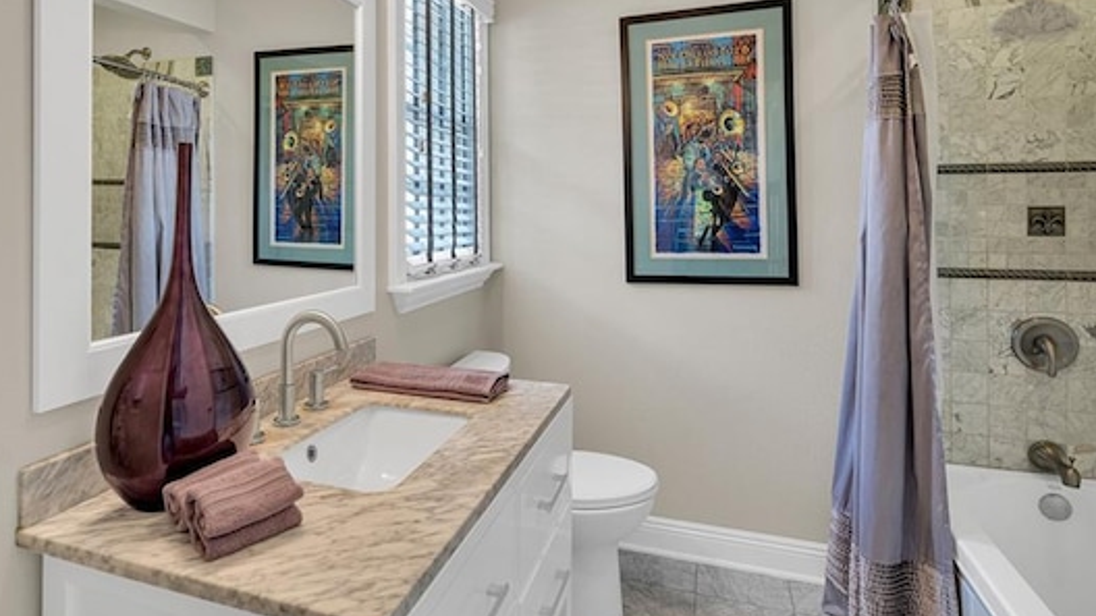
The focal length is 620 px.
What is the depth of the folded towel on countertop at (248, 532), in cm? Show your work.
Edge pixels: (196, 549), (302, 519)
Real size ≈ 14.6 cm
Apparent size = sqrt((302 - 196)^2 + (549 - 519)^2) = 110 px
Distance = focal length * real size / apparent size = 620 * 14.6 / 110 = 82.3 cm
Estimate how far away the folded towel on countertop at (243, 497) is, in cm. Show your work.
Edge pixels: (190, 529), (296, 481)
Real size ≈ 15.7 cm
Apparent size = sqrt((296 - 190)^2 + (529 - 481)^2) = 116 px
Distance = focal length * real size / apparent size = 620 * 15.7 / 116 = 83.9 cm
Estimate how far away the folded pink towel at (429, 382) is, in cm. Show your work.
Edge pixels: (355, 373), (507, 388)
Real size ≈ 36.9 cm
Apparent size = sqrt((507 - 355)^2 + (388 - 373)^2) = 153 px
Distance = focal length * real size / apparent size = 620 * 36.9 / 153 = 149.5 cm
